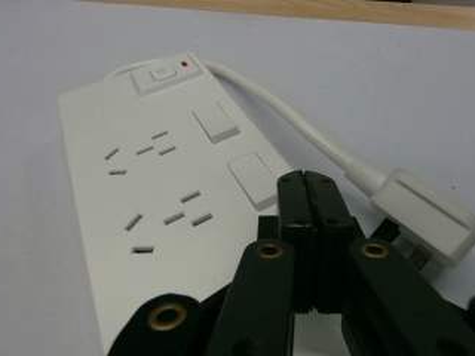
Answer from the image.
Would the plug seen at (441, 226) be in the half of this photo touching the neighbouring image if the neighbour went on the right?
Yes
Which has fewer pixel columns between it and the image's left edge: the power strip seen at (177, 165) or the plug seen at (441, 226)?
The power strip
